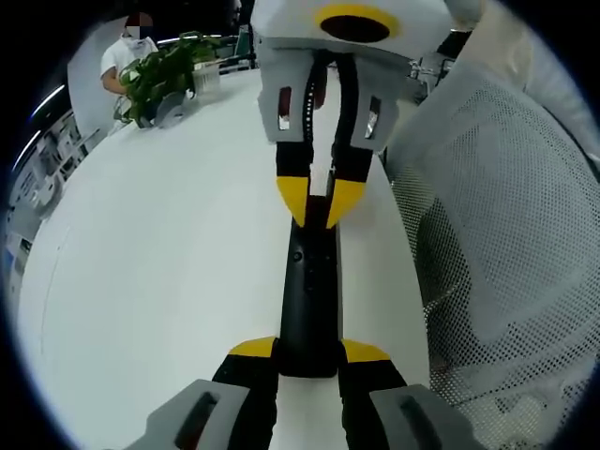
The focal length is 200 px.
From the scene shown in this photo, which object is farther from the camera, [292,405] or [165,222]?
[165,222]

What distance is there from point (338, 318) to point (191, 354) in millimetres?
115

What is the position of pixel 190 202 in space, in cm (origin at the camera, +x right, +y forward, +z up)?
(-13.7, 19.3, 4.5)

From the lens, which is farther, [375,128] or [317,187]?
[317,187]

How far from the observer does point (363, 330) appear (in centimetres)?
13.0

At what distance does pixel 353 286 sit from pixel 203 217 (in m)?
0.159

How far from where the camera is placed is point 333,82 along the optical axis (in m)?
0.618

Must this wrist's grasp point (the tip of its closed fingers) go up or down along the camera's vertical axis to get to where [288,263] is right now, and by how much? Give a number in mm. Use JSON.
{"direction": "up", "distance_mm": 34}

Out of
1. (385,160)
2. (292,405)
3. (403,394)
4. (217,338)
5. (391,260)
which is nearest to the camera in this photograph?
(403,394)

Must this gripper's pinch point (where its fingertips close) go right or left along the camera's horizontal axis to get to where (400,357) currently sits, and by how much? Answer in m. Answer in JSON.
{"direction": "right", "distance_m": 0.069}

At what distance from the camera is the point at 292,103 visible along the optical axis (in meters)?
0.089

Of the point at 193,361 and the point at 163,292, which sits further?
the point at 163,292

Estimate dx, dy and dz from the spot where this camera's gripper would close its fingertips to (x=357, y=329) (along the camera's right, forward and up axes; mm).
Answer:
(36, 6, -13)

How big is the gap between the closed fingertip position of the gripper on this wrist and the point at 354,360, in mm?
51

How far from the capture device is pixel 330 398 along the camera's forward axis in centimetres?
10.1

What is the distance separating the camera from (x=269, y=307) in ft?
0.449

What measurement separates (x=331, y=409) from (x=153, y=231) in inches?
9.28

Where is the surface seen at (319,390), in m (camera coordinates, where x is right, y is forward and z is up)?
(0.005, 0.105, -0.099)

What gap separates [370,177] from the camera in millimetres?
227

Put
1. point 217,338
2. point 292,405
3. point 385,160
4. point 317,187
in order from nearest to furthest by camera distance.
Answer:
point 292,405
point 217,338
point 317,187
point 385,160

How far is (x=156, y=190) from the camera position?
8.04 inches

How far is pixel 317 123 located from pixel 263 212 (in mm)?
236

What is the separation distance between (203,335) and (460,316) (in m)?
0.214

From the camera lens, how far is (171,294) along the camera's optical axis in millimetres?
133

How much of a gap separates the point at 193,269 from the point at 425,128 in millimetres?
302

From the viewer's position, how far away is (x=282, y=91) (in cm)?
8.5

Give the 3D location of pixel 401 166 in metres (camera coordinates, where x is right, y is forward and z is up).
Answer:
(0.122, 0.234, 0.102)
